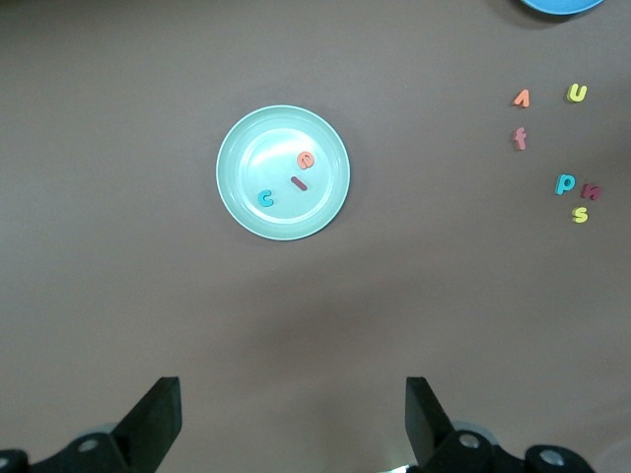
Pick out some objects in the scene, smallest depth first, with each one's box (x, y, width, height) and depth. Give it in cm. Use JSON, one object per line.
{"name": "orange letter", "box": [514, 89, 15, 19], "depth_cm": 57.4}
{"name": "yellow letter", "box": [567, 84, 21, 18], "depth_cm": 57.6}
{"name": "orange letter", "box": [297, 151, 18, 18], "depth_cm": 57.9}
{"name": "blue plate", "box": [216, 105, 134, 135], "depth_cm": 58.4}
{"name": "blue letter", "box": [257, 189, 16, 18], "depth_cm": 58.8}
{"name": "blue letter", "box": [555, 174, 21, 21], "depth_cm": 59.8}
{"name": "yellow letter", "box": [572, 207, 17, 17], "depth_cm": 60.5}

